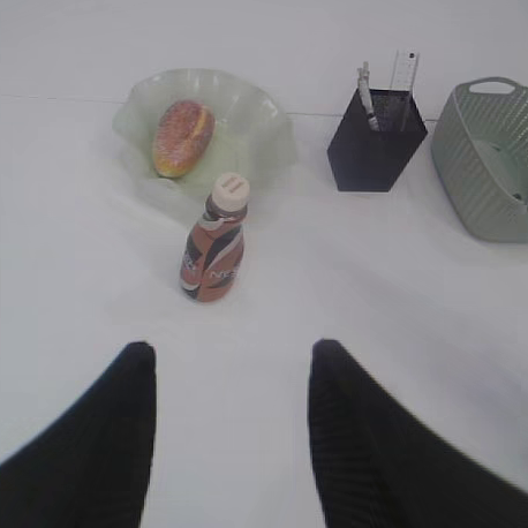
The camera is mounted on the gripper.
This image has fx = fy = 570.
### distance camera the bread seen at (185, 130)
65.7 centimeters, roughly.

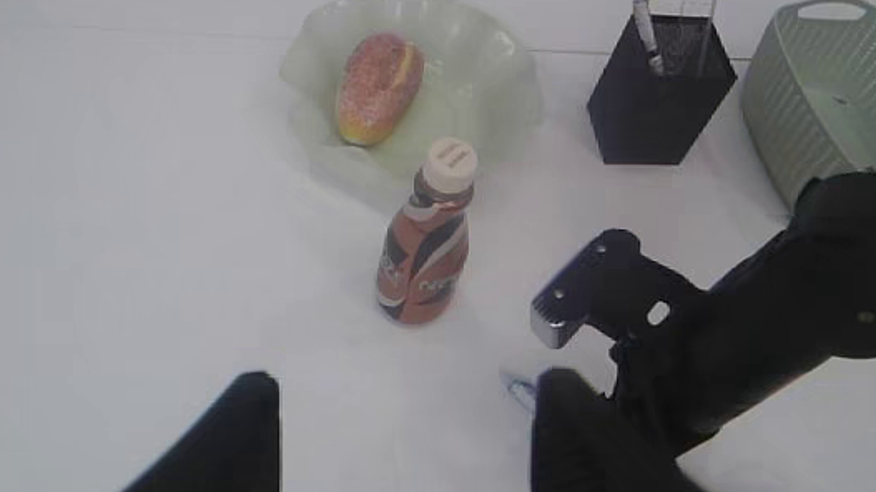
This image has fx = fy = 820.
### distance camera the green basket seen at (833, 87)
80.3 centimeters, roughly.

